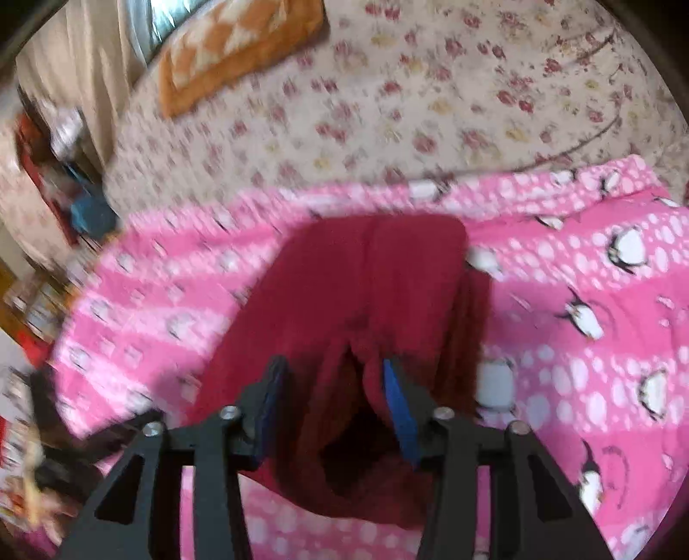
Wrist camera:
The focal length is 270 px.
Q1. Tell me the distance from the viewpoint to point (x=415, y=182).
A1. 11.1 inches

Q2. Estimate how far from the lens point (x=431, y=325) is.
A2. 6.0 inches

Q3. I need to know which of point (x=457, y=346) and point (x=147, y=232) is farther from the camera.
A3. Point (x=147, y=232)

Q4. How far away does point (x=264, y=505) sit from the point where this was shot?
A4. 5.7 inches

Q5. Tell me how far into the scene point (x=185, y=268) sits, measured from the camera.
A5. 18.7 inches

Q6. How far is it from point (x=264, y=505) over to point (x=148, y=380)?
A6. 9.6 inches

